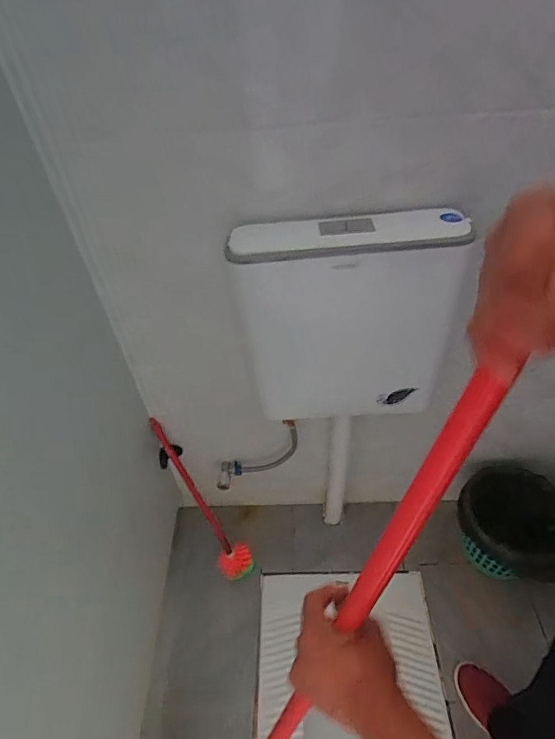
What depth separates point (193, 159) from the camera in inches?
26.79

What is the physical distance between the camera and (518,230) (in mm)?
209

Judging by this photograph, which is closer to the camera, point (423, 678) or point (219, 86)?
point (219, 86)

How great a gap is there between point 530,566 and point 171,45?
3.984ft

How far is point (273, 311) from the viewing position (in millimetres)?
723

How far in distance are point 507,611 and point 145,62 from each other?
4.945 ft

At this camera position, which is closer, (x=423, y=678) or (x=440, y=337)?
(x=440, y=337)

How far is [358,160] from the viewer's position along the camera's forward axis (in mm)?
715

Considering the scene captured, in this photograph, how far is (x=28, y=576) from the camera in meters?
1.278

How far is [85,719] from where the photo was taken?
111.7 centimetres

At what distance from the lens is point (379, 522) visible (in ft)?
4.448

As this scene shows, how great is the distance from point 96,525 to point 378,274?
1.203m

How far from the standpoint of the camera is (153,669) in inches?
46.21

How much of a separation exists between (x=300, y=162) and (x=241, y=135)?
10.7 centimetres

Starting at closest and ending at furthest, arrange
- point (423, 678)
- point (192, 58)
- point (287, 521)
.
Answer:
point (192, 58), point (423, 678), point (287, 521)

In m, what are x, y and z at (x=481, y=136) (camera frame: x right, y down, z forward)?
(0.302, -0.346, 0.645)

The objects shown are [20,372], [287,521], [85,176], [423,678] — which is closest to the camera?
[85,176]

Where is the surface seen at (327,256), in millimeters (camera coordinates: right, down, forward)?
(73, -167, 640)

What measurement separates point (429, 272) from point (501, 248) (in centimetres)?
47.1

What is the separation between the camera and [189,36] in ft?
1.467

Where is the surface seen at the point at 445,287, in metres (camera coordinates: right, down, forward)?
(0.267, -0.130, 0.689)

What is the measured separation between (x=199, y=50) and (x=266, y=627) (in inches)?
49.13
